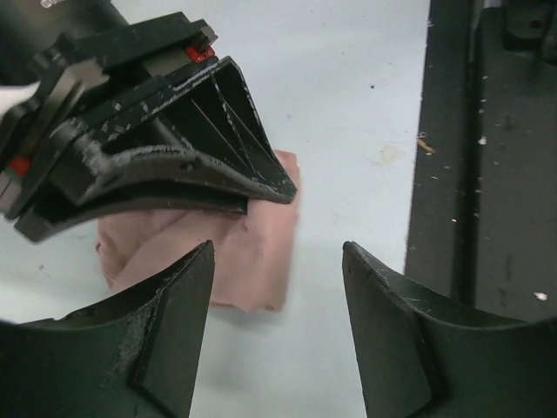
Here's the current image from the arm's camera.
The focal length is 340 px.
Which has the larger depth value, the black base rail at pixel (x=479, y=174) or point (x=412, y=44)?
point (x=412, y=44)
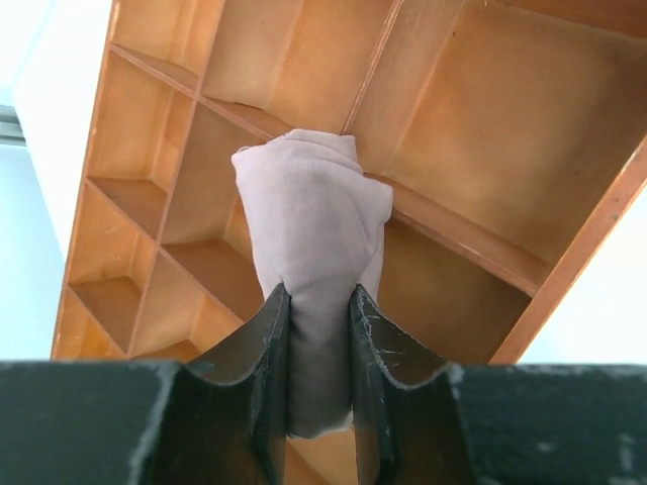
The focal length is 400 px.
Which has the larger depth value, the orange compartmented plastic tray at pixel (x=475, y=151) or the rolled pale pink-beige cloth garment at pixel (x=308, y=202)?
orange compartmented plastic tray
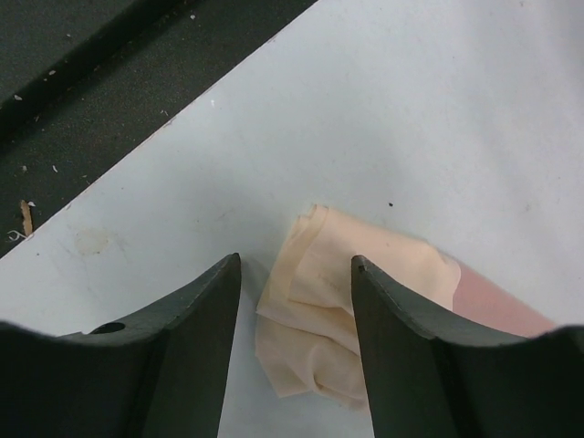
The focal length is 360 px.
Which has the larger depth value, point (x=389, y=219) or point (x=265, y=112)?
point (x=389, y=219)
